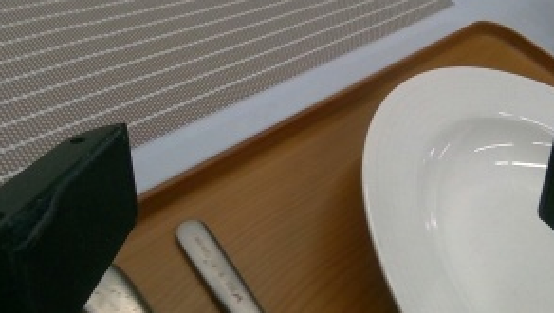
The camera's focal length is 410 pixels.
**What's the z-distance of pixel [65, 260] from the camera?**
0.070 m

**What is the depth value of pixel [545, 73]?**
0.319 m

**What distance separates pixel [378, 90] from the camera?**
0.253 m

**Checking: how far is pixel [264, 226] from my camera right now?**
0.178 m

